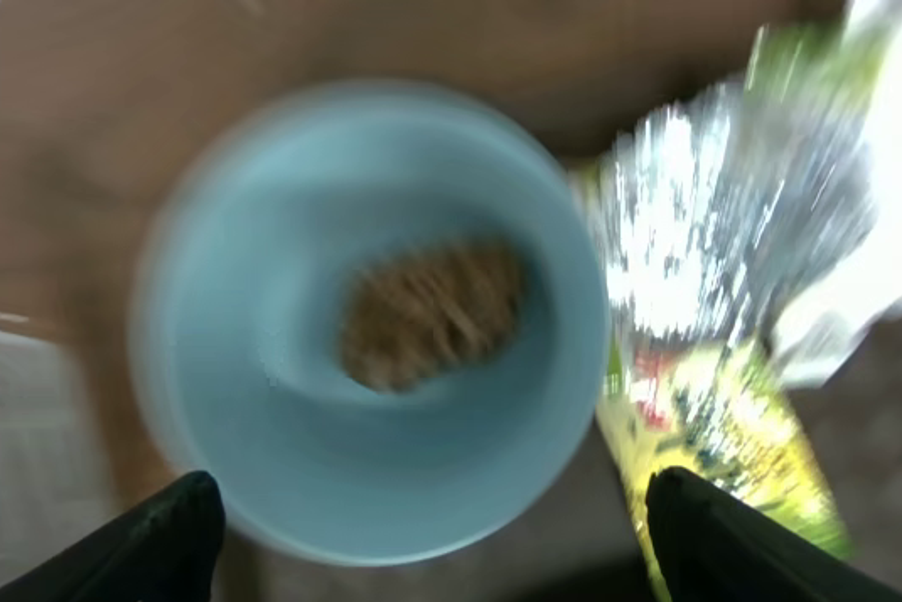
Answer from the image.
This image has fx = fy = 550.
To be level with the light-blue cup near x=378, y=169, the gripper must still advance 0.10 m.
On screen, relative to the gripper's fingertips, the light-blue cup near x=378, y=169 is higher.
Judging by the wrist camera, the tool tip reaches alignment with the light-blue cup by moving up.
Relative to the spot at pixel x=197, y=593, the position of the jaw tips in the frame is higher.
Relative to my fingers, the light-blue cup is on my left.
